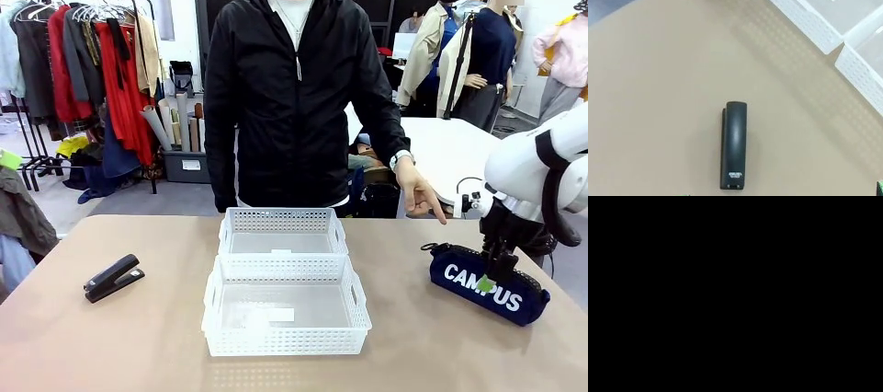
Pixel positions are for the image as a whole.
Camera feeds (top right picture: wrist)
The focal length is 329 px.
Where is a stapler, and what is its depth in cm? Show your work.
Location: (732, 146)
Endpoints: (732, 189), (734, 102)
Size in the image = sqrt((734 - 732)**2 + (189 - 102)**2) = 87 px
Actual size ~ 11.5 cm
Distance from the camera = focal length * actual size / size in the image = 329 * 11.5 / 87 = 43.5 cm
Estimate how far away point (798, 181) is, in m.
0.468
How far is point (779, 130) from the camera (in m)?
0.494
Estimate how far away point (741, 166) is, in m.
0.419
